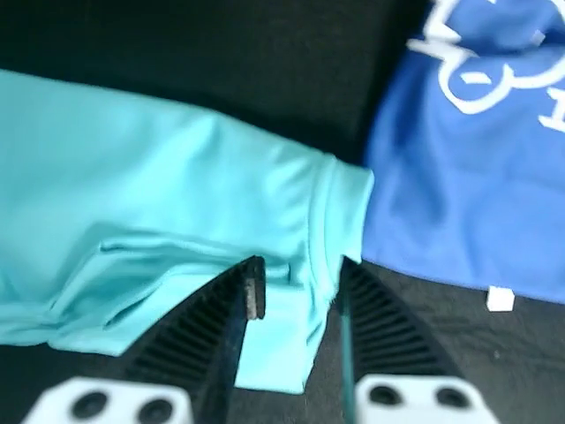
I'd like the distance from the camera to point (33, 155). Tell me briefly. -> Roughly 203 mm.
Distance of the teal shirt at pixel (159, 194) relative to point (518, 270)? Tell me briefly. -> Around 202 mm, point to point.
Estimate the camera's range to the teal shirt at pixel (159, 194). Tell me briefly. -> Roughly 205 mm.
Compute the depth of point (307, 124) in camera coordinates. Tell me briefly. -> Close to 214 mm.
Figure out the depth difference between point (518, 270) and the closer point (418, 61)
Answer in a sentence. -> Point (518, 270) is 31 mm farther back.
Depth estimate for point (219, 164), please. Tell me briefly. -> About 202 mm.
